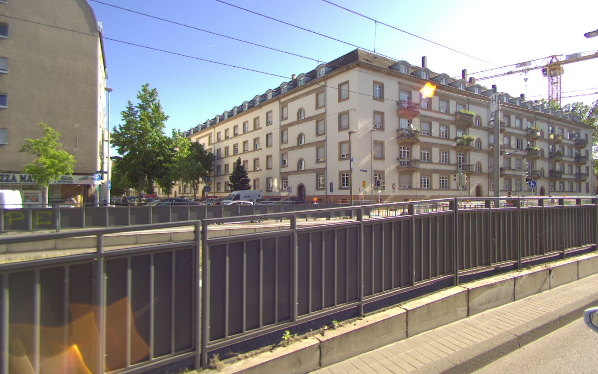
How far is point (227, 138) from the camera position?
56.2m

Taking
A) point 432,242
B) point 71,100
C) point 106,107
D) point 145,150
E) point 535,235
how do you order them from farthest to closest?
point 145,150 → point 71,100 → point 106,107 → point 535,235 → point 432,242

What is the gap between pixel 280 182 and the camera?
141 ft

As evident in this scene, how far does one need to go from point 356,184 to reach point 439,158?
47.7 feet

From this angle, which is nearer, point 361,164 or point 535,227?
point 535,227

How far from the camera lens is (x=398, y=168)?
34.9 meters

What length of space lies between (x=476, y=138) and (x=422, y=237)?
47.7 metres

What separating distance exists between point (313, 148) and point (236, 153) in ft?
66.5

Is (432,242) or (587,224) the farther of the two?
(587,224)

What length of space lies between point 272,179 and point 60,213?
112 feet

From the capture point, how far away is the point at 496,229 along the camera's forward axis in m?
4.09

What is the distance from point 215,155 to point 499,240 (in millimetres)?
59985

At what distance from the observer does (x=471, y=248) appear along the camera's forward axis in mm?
3692

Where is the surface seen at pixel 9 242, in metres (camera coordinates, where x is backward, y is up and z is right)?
(-8.10, -1.36, -7.72)

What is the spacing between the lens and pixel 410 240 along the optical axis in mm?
3189

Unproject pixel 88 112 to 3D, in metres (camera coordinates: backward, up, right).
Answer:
(-27.24, 6.54, -18.90)

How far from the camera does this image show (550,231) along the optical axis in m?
4.84

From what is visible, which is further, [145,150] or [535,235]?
[145,150]

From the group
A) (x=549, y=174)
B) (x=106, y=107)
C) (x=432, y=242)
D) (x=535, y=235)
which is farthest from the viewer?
(x=549, y=174)

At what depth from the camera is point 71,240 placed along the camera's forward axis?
878 centimetres

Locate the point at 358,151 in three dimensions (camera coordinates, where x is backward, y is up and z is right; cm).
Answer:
(-3251, 388, 602)

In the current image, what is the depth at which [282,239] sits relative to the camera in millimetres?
9814

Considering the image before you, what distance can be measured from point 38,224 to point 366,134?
2864cm
